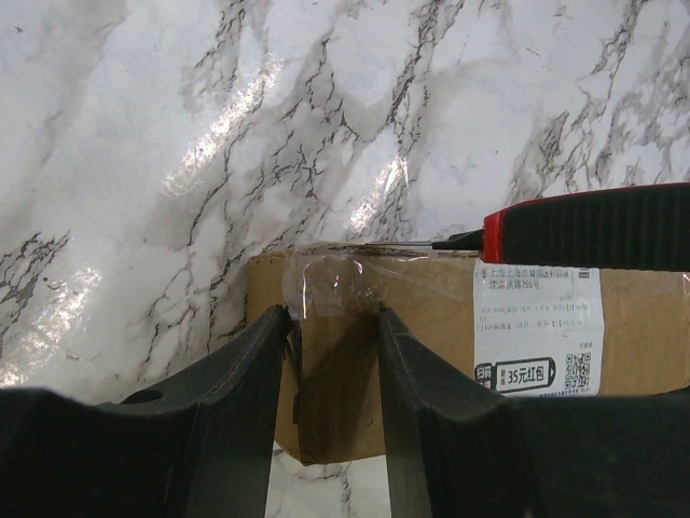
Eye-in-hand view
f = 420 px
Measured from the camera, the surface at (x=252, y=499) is 9.5 centimeters away.
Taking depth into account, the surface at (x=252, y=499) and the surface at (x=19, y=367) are 12.5 centimeters apart.
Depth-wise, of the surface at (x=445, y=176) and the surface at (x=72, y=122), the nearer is the surface at (x=72, y=122).
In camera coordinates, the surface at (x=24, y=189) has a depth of 16.0 centimeters.
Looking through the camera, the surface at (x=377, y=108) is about 22.6 centimeters away.
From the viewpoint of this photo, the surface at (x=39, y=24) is 16.0 centimeters away.
